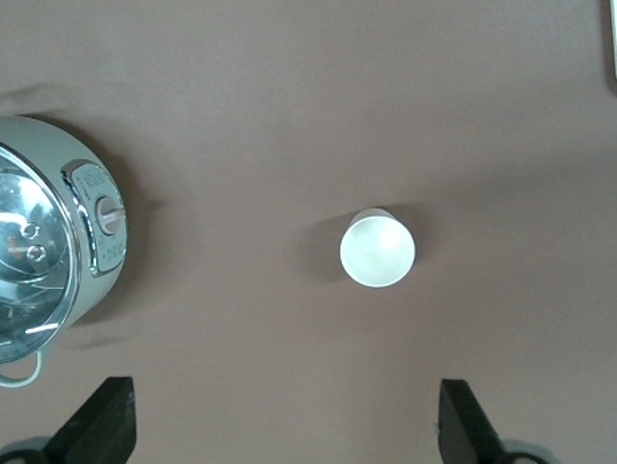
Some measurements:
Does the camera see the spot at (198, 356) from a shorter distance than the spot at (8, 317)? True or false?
False.
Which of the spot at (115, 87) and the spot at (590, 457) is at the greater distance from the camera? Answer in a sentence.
The spot at (590, 457) is the more distant one.
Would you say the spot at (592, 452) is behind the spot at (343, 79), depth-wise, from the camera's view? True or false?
True.
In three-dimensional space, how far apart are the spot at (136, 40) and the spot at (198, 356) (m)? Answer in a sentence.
My estimate is 0.389 meters.
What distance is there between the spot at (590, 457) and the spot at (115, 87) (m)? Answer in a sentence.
It comes to 0.759 meters.
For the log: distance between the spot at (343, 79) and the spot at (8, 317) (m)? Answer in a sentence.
My estimate is 0.455 meters.
